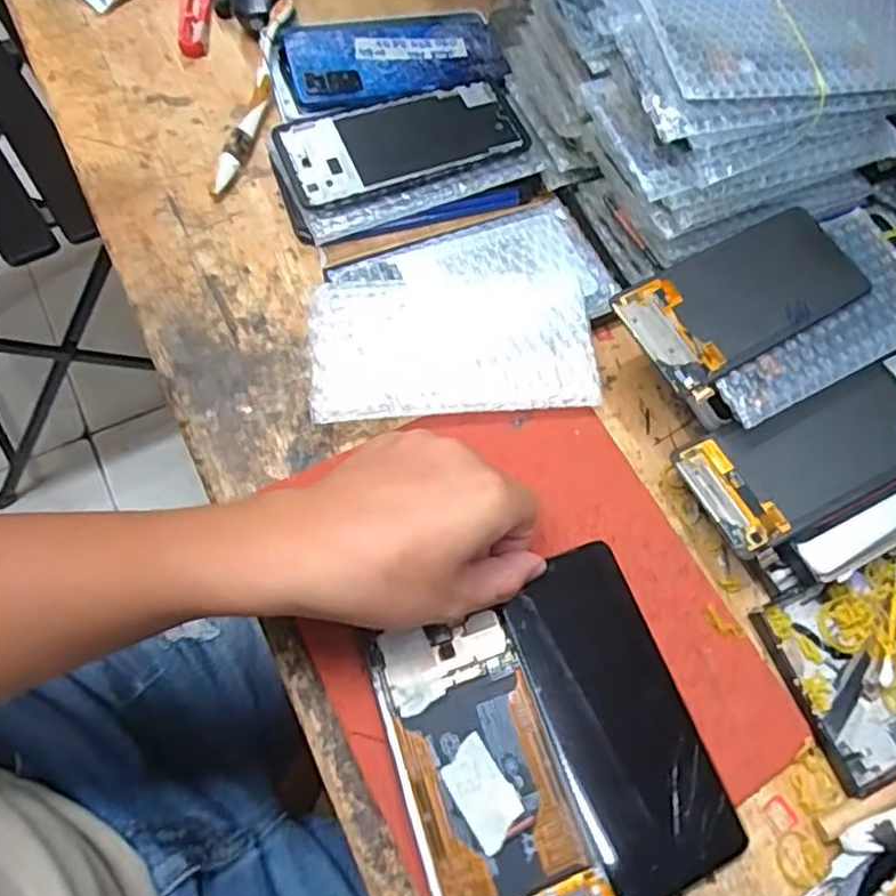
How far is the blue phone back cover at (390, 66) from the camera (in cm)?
54.4
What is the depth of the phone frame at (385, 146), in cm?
48.9
